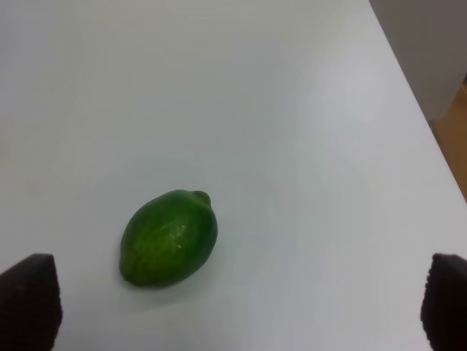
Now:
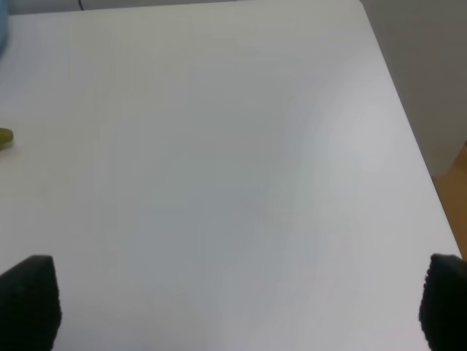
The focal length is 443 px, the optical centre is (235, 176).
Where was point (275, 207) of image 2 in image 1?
[270, 175]
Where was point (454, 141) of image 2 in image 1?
[449, 78]
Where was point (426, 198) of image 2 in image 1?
[424, 146]
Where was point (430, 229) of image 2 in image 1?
[431, 179]
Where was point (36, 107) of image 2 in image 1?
[12, 99]
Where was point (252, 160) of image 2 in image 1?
[241, 128]
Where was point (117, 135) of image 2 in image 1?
[99, 119]
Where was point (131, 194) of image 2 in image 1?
[121, 178]
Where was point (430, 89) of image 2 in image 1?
[420, 27]
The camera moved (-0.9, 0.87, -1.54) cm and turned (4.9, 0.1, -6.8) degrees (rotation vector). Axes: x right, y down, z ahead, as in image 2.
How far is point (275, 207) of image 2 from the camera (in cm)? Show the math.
Same point in image 1: (270, 175)
Lens distortion: small
With the camera's turn undone = (270, 175) rotated by (-4.9, -0.1, 6.8) degrees = (267, 217)
Disparity in y = 217 - 207 = 10 px
Pixels from centre = 217 - 176 = 41 px
Depth = (focal length × move down - pixels from centre × move ahead) / disparity = (443 × 0.87 - 41 × (-1.54)) / 10 = (385.41 - (-63.14)) / 10 = 448.55 / 10 = 44.9 cm
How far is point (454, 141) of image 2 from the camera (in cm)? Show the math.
Same point in image 1: (449, 78)
Lens distortion: small
With the camera's turn undone = (449, 78) rotated by (-4.9, -0.1, 6.8) degrees = (453, 143)
Disparity in y = 143 - 141 = 2 px, too small to triangulate
Depth ≈ 126.2 cm
